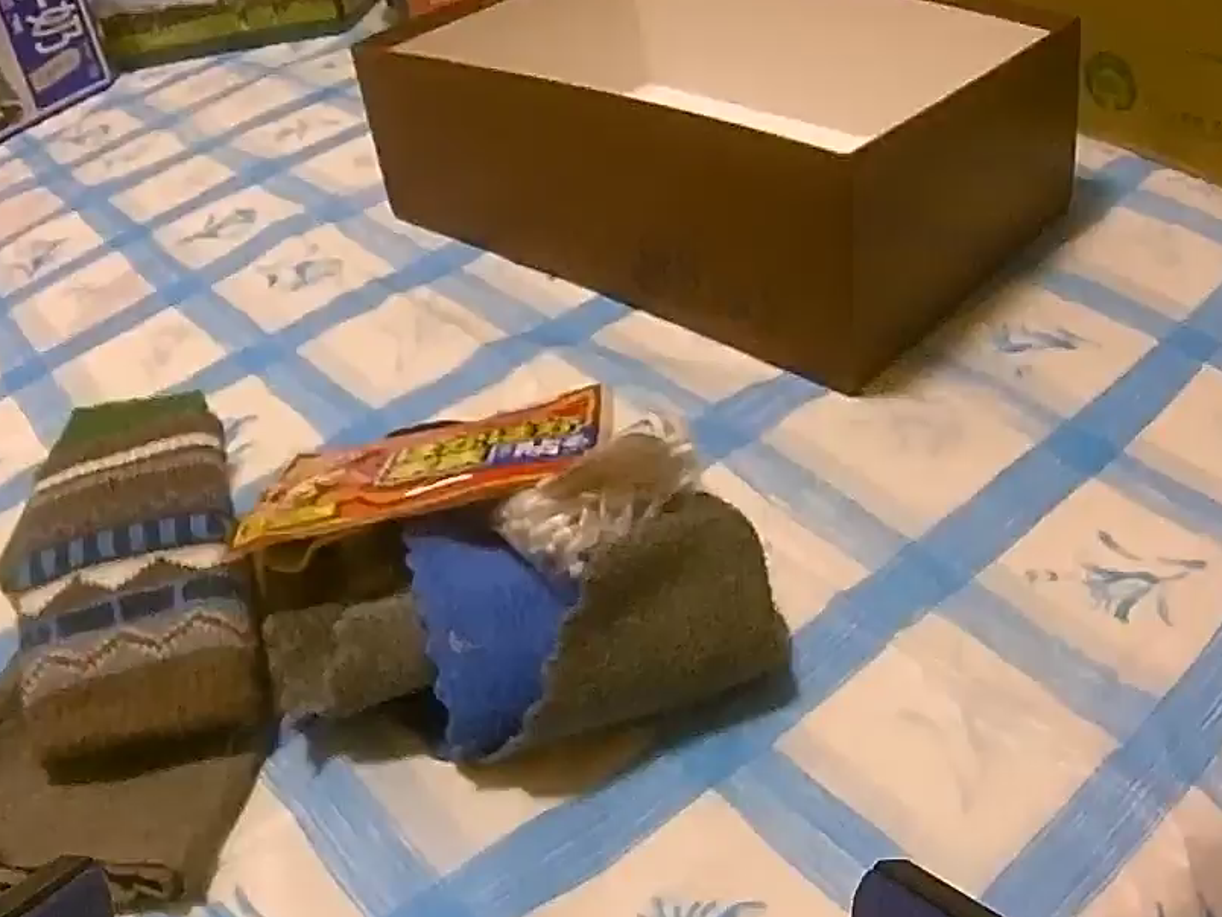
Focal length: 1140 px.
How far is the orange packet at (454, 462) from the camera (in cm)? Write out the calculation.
Real size: about 14.2 cm
Edges: (247, 517), (607, 423)
Size in the image = sqrt((607 - 247)^2 + (517 - 423)^2) = 372 px
Depth = focal length * real size / size in the image = 1140 * 14.2 / 372 = 43.5 cm
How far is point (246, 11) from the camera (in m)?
1.017
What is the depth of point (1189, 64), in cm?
53.1
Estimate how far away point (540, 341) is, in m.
0.556
